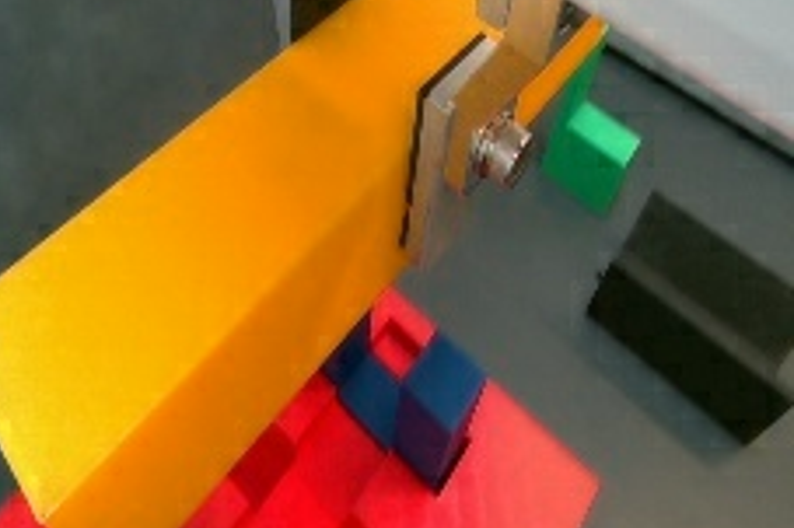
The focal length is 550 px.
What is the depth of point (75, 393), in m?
0.101
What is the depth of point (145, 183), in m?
0.124
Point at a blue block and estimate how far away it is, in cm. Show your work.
Pixel: (442, 393)
Opposite edges: (401, 400), (467, 423)
Apparent size = sqrt((467 - 401)**2 + (423 - 400)**2) = 70 px
Real size ~ 3.2 cm
Depth = focal length * real size / apparent size = 550 * 3.2 / 70 = 25.1 cm
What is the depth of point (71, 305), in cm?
10.9
